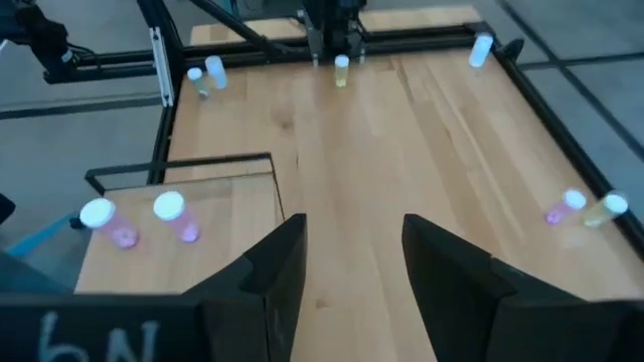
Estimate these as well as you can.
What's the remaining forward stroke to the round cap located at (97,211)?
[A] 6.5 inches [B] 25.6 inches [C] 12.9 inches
[A] 6.5 inches

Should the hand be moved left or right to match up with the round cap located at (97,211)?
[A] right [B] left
[B] left

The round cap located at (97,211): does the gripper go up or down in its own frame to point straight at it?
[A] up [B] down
[B] down

